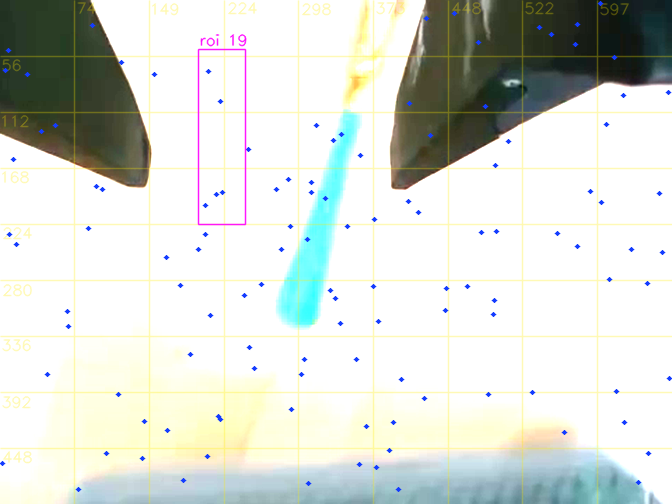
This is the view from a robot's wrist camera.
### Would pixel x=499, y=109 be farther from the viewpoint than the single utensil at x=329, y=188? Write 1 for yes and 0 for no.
0

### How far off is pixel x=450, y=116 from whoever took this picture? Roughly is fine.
7 centimetres

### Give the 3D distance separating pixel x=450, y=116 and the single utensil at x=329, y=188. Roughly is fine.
12 centimetres

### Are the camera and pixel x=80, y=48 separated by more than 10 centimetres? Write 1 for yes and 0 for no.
0

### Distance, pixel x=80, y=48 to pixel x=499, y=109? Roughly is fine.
7 centimetres

